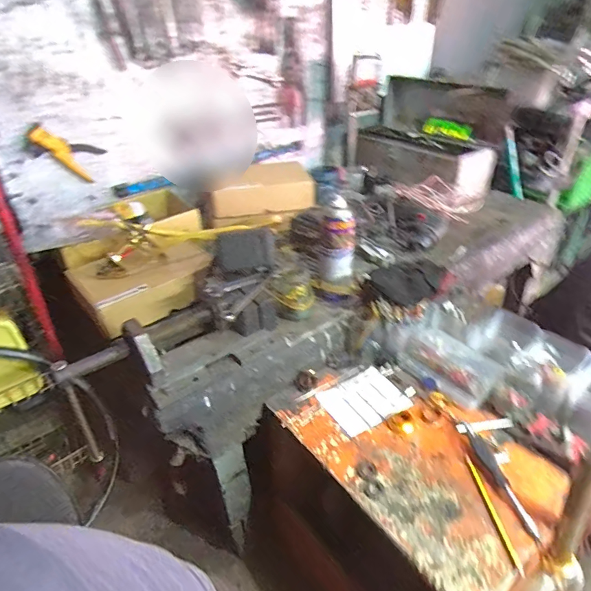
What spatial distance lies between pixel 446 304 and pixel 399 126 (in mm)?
1067

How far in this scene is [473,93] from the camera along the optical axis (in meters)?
1.429

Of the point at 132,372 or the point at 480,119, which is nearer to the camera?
the point at 132,372

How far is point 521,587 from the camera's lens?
0.620 meters

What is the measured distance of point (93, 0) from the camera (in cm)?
97.2

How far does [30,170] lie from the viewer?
0.980 metres

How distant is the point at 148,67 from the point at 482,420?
1.081 meters

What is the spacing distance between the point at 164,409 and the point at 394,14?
4.923 feet

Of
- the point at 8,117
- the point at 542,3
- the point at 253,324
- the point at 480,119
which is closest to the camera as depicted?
the point at 253,324

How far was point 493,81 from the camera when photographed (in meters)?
1.383

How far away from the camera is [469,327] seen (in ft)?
2.768

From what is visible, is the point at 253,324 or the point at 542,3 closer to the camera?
the point at 253,324

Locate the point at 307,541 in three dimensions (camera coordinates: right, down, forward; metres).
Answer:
(0.026, 0.539, 0.942)

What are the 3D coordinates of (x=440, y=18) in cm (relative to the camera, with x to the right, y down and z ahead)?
(55.8, -106.4, 165.1)

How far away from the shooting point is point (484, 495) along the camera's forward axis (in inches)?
24.84

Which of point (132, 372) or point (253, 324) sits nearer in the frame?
point (253, 324)

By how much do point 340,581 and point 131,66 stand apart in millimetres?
1228

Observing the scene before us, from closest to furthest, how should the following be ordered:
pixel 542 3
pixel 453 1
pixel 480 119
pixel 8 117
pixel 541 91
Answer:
pixel 8 117
pixel 541 91
pixel 480 119
pixel 453 1
pixel 542 3

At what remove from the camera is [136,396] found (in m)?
1.032

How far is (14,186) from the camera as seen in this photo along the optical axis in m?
0.989

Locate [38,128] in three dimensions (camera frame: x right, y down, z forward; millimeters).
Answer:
(-577, -375, 968)

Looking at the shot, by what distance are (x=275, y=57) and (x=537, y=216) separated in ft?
2.975

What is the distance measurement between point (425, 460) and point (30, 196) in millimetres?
1032
